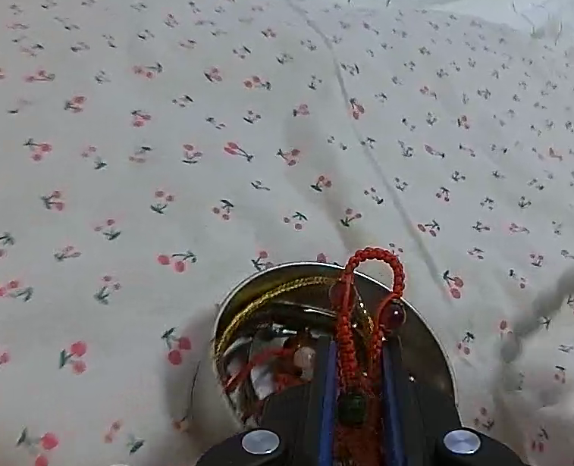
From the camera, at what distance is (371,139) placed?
1.052 feet

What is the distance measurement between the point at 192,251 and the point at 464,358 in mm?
153

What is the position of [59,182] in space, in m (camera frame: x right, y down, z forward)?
(-0.118, -0.026, 0.221)

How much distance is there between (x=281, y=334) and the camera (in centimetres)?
19.9

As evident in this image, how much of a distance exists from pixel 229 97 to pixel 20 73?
0.477 feet

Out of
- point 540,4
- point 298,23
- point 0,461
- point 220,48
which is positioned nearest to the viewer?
point 0,461

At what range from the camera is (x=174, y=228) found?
23.0cm

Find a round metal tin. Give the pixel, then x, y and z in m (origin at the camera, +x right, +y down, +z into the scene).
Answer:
(435, 347), at (0.062, 0.049, 0.186)

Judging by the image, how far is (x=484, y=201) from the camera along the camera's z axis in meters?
0.319

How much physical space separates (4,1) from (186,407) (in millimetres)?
339

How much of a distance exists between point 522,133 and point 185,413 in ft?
1.229

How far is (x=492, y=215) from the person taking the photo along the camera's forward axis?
308 mm

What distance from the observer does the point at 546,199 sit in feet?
1.089

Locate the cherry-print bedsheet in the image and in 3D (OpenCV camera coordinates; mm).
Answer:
(52, 135), at (-133, -54, 235)

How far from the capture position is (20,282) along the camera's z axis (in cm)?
18.2

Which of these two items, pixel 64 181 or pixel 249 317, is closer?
pixel 249 317

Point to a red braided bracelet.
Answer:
(356, 317)

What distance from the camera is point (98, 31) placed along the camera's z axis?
30.3cm

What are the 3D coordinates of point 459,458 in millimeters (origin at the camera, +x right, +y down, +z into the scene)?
(29, 40, 71)

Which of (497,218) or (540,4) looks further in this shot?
(540,4)

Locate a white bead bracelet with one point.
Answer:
(553, 305)
